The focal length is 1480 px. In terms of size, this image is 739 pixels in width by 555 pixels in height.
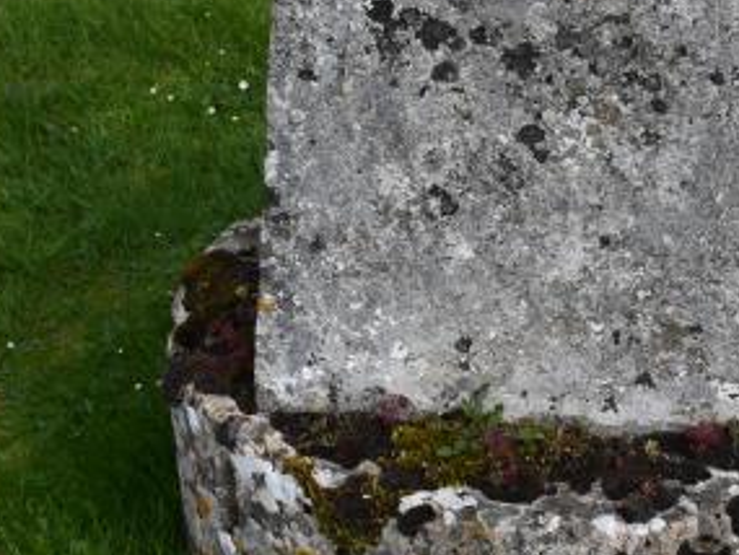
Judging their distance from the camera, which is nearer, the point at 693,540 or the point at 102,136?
the point at 693,540

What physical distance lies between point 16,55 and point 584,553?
4306 millimetres

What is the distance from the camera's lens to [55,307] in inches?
186

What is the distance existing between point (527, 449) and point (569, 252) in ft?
1.26

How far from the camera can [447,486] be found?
8.94 feet

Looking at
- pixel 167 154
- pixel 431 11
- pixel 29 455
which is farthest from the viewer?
pixel 167 154

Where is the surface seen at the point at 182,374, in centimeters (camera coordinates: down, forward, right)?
(20, 315, -38)

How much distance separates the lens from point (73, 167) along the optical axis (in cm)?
547

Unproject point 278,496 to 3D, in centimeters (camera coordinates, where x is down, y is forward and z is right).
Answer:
(41, 284, -17)

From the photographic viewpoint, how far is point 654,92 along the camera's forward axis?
2.61m

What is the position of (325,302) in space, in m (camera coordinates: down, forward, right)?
(0.05, 2.86, -0.08)

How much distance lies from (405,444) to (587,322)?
0.41 meters

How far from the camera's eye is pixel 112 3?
21.6 feet

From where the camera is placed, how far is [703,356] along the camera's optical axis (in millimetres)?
2763

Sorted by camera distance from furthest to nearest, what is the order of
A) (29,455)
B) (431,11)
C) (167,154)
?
(167,154) → (29,455) → (431,11)

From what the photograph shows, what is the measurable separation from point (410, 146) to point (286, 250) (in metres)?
0.32

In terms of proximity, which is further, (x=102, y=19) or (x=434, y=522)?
(x=102, y=19)

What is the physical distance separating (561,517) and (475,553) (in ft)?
0.57

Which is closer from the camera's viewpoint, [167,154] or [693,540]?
[693,540]

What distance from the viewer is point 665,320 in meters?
2.76

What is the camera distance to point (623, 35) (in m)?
2.59

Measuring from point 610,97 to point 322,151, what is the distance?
0.54 metres

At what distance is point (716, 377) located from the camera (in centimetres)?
277
